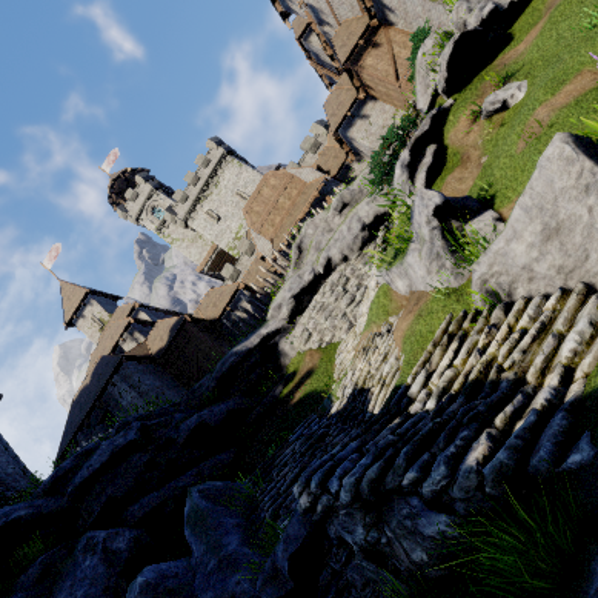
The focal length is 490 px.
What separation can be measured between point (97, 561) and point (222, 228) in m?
47.7

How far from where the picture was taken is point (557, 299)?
6.10 m

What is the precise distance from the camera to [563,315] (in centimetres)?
569

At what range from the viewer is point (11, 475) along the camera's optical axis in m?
19.4

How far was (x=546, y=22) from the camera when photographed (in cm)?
1191

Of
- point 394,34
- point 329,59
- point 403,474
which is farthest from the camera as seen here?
point 329,59

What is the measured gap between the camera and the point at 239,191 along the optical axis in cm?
5769

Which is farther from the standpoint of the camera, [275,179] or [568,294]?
[275,179]

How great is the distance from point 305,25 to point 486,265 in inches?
1397

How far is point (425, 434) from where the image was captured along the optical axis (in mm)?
5591

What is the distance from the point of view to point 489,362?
21.0 feet

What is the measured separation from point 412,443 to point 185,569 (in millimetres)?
7155

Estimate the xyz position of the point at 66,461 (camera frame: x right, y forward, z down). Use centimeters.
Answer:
(-763, 1674, 536)

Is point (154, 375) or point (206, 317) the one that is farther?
point (206, 317)

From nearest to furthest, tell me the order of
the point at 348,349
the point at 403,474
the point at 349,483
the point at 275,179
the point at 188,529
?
the point at 403,474, the point at 349,483, the point at 188,529, the point at 348,349, the point at 275,179

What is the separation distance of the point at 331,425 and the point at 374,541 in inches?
207

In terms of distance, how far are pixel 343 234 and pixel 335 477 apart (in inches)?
595

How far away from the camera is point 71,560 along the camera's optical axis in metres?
13.3

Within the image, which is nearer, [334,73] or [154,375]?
[154,375]

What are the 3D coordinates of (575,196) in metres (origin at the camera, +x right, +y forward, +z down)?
(3.29, 5.67, -1.23)

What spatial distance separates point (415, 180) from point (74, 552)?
44.1 ft

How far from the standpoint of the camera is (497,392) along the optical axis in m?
5.55

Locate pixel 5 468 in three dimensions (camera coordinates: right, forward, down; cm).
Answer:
(-1127, 1962, 649)
